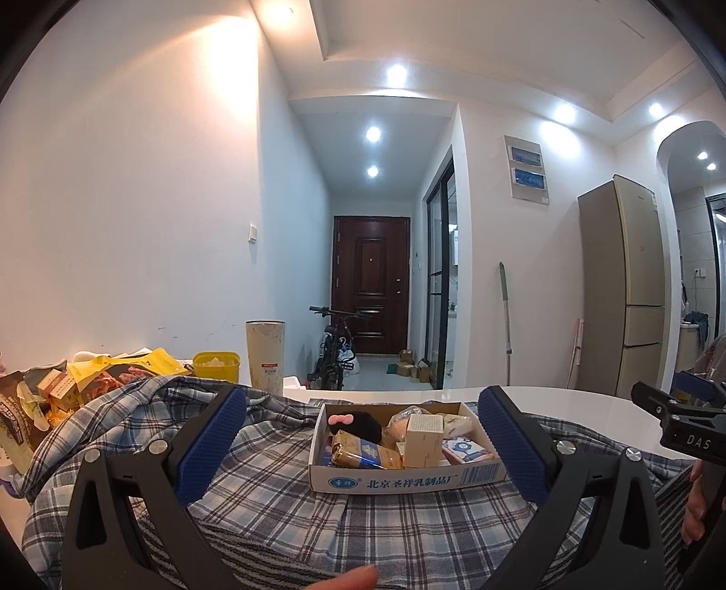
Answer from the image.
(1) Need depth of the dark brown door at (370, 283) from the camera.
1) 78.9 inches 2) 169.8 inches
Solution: 2
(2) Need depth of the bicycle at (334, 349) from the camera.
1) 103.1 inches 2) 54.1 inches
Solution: 1
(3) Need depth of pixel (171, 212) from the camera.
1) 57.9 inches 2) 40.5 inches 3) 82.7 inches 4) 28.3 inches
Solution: 4
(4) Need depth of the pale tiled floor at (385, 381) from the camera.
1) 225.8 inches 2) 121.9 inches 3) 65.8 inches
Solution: 2
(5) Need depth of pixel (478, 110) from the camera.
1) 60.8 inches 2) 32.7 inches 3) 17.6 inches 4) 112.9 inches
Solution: 1
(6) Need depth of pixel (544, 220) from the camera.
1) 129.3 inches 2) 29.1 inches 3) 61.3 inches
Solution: 3
